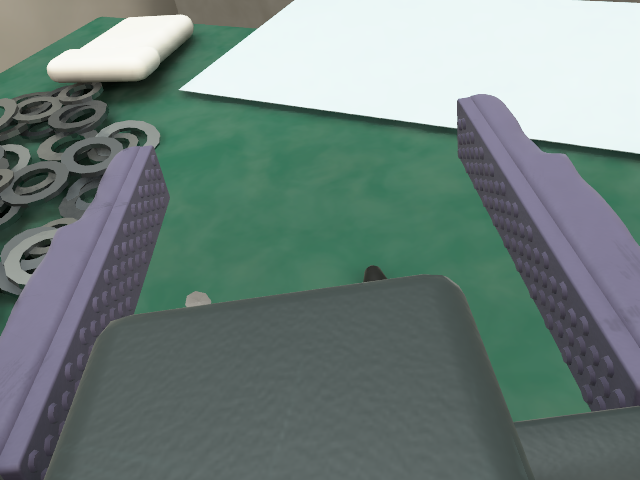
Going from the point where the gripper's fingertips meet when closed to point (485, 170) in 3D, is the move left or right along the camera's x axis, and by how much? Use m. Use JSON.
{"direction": "right", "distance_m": 0.040}

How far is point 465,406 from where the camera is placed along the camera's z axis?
0.128 ft

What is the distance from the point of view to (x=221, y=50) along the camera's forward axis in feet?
2.206

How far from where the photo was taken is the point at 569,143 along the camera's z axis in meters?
0.441

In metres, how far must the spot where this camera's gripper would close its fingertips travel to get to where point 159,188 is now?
0.041

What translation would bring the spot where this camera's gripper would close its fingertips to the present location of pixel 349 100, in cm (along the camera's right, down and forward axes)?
(2.9, -9.7, 36.6)

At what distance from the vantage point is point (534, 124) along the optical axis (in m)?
0.466

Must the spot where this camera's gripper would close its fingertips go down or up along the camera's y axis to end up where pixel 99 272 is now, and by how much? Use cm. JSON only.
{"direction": "down", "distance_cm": 3.1}

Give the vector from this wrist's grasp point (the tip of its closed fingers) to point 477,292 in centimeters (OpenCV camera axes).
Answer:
(9.4, 5.5, 18.6)

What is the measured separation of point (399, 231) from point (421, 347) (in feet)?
1.189

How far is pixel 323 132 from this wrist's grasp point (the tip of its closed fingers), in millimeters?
351

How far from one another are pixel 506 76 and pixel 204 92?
0.906 feet

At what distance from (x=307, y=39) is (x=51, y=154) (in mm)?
284

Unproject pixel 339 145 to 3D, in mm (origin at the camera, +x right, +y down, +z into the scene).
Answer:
(16, -76, 493)

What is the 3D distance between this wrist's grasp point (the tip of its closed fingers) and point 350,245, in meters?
0.235

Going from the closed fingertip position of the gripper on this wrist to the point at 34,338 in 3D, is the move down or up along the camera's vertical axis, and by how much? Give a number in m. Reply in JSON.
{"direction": "down", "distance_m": 0.041}

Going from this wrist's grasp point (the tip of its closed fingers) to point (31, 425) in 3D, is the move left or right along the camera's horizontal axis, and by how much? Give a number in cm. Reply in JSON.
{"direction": "left", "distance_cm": 3.8}

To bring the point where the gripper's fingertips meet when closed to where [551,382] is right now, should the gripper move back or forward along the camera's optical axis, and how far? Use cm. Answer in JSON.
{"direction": "forward", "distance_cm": 13.5}

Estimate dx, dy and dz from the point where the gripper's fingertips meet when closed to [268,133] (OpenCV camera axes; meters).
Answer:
(-0.041, -0.066, 0.356)

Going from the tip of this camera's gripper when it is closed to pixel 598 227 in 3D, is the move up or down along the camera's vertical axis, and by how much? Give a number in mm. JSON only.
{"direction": "down", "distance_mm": 22}
